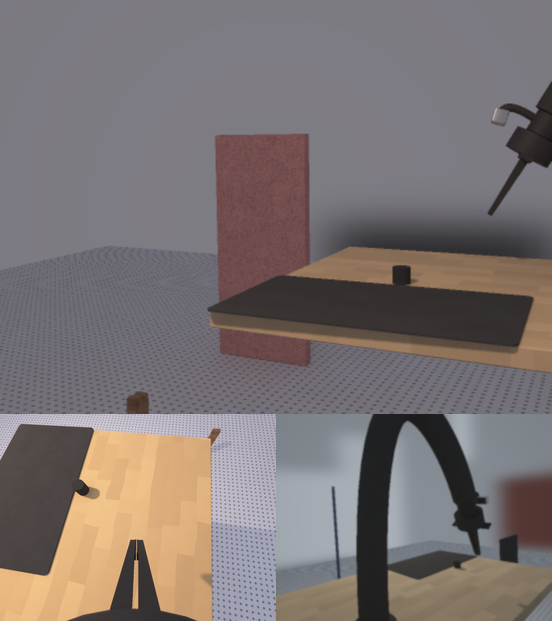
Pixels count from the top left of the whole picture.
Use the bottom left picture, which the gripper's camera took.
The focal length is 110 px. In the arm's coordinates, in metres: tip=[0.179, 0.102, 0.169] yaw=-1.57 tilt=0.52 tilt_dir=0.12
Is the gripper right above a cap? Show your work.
Cap: pixel (80, 487)
Spot straight below the gripper: (139, 545)
Error right in the picture ~ -0.133 m
Error up in the picture ~ 0.121 m
Picture right, in the arm's axes = (cos(yaw), sin(yaw)) = (cos(-1.57), sin(-1.57)) = (0.001, -1.000)
Picture up, in the arm's axes = (-sin(yaw), cos(yaw)) = (1.000, 0.001)
Move = error right * picture right + error up * picture up = -0.133 * (0.001, -1.000) + 0.121 * (1.000, 0.001) = (0.121, 0.133) m
New position = tip + move = (0.179, 0.102) + (0.121, 0.133) = (0.300, 0.235) m
Length of the move = sqrt(0.121**2 + 0.133**2) = 0.180 m
Lined up (within 0.02 m)? 0.180 >= 0.02, so no
